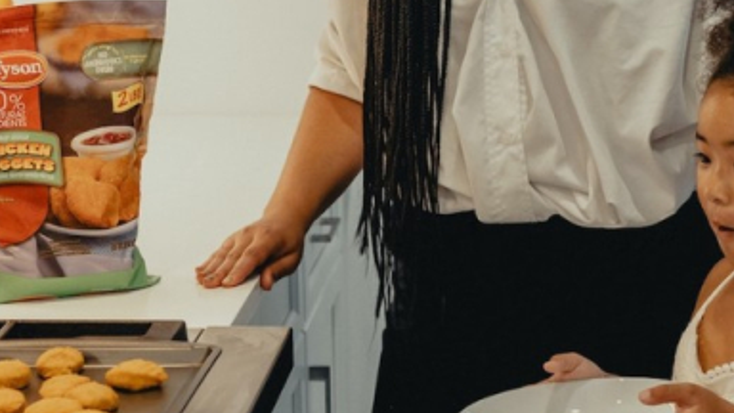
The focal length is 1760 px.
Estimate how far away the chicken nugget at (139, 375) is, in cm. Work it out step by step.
Endpoints: (104, 381), (166, 371)
Actual span ≈ 4.9 cm
Apparent span = √((166 - 104)² + (381 - 371)²) = 63 px
Distance from the camera = focal length · actual span / apparent span = 1760 · 4.9 / 63 = 136.9 cm
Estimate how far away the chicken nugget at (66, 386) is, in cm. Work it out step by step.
Endpoints: (40, 386), (90, 381)
Actual span ≈ 4.0 cm
Apparent span = √((90 - 40)² + (386 - 381)²) = 50 px
Distance from the camera = focal length · actual span / apparent span = 1760 · 4.0 / 50 = 140.8 cm
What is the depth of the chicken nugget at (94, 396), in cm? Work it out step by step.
Endpoints: (65, 393), (118, 400)
Actual span ≈ 4.2 cm
Apparent span = √((118 - 65)² + (400 - 393)²) = 53 px
Distance from the camera = focal length · actual span / apparent span = 1760 · 4.2 / 53 = 139.5 cm
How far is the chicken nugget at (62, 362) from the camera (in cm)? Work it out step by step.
Endpoints: (34, 366), (84, 356)
Actual span ≈ 4.2 cm
Apparent span = √((84 - 34)² + (366 - 356)²) = 51 px
Distance from the camera = focal length · actual span / apparent span = 1760 · 4.2 / 51 = 144.9 cm
